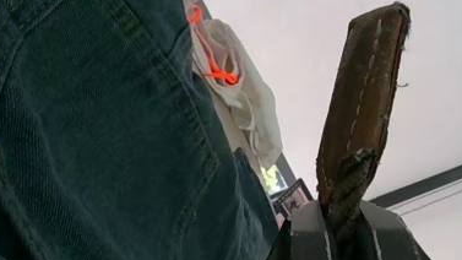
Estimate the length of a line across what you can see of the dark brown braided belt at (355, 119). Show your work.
Actual size ≈ 1.2 cm
Endpoints: (327, 113), (388, 127)
Apparent size = √((388 - 327)² + (127 - 113)²) = 63 px
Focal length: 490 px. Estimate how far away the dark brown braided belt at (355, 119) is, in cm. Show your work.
Depth = focal length · actual size / apparent size = 490 · 1.2 / 63 = 9.3 cm
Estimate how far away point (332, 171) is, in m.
0.09
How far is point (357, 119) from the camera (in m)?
0.09
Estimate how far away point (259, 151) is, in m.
0.83
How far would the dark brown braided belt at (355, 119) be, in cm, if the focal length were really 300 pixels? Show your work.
Depth = focal length · actual size / apparent size = 300 · 1.2 / 63 = 5.7 cm
